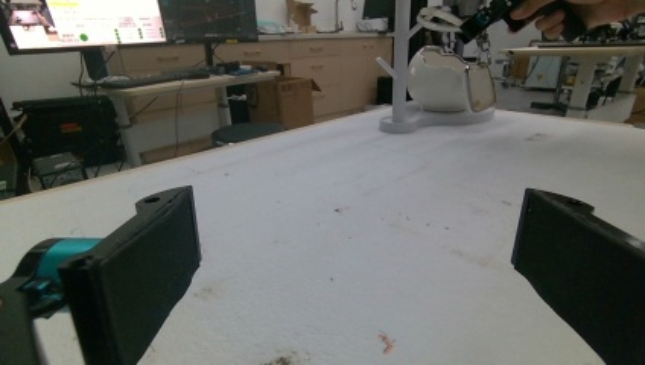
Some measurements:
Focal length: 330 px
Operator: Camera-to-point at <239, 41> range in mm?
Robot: Around 1838 millimetres.
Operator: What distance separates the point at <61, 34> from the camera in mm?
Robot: Around 1279 millimetres.
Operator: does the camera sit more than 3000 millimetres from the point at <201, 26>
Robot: No.
